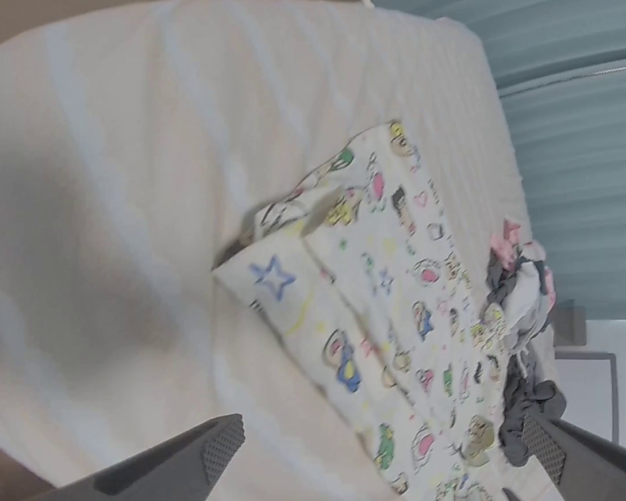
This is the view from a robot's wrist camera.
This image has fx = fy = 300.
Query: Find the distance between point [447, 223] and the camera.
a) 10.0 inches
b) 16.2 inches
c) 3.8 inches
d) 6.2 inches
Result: b
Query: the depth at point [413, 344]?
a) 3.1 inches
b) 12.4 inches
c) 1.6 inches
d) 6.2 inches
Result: b
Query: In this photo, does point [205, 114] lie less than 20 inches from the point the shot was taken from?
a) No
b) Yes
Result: b
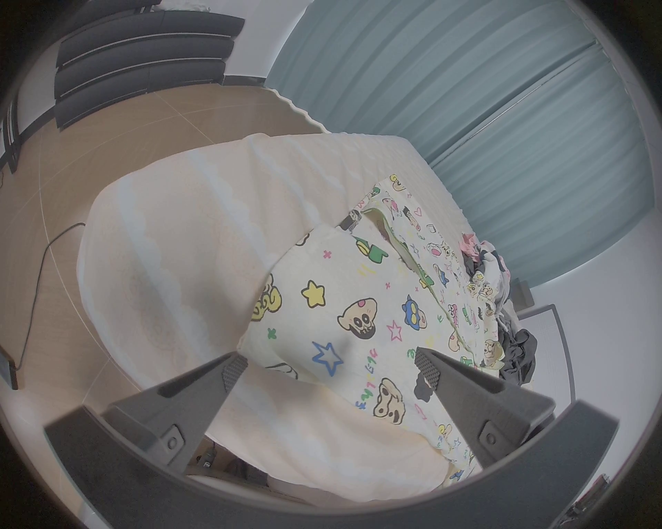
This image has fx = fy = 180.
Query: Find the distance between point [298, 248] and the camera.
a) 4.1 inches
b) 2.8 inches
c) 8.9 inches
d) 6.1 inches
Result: d
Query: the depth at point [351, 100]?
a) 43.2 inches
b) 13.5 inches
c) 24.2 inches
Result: a
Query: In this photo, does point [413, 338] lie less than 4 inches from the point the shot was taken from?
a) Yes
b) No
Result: b
